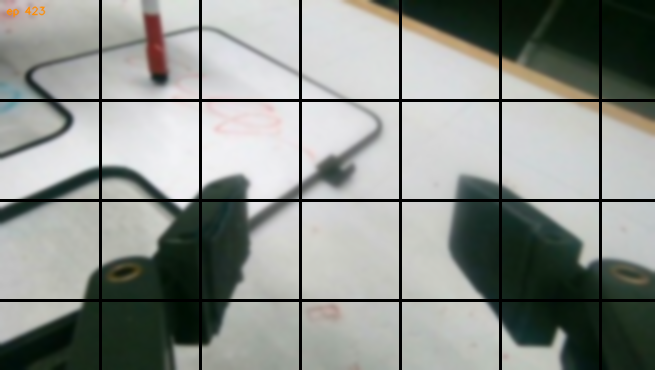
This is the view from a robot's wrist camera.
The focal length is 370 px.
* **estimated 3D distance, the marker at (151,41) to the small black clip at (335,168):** 148 mm
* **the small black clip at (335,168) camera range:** 220 mm
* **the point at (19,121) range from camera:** 210 mm
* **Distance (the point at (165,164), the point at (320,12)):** 305 mm
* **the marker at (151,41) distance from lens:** 237 mm
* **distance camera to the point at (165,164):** 200 mm
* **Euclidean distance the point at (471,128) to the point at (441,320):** 179 mm
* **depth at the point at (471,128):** 293 mm
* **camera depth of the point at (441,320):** 164 mm
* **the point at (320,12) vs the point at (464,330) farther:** the point at (320,12)
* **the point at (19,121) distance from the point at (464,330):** 268 mm
